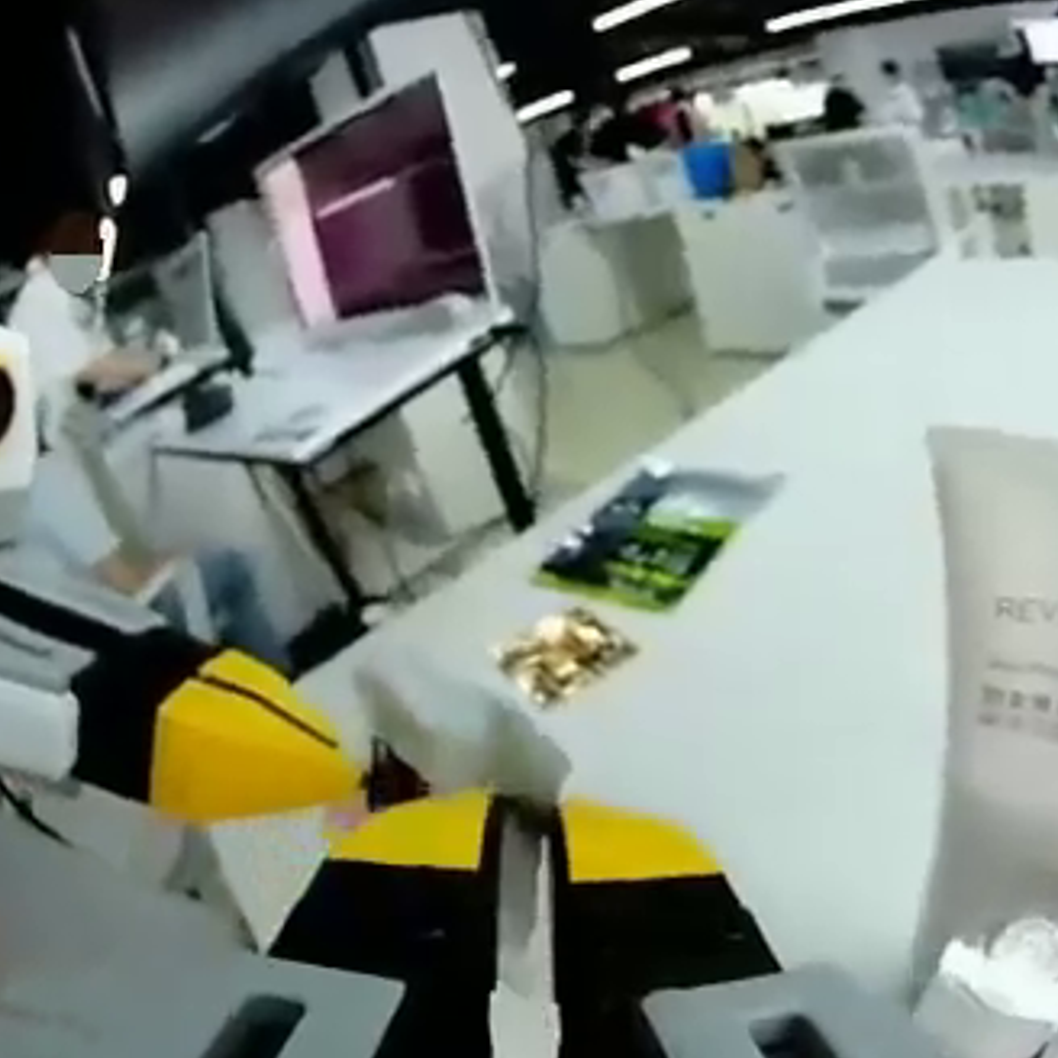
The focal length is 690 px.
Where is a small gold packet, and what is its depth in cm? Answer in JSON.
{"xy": [572, 646], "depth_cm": 37.8}
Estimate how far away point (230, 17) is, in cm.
52.8
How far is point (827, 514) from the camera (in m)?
0.41
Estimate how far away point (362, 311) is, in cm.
73.0
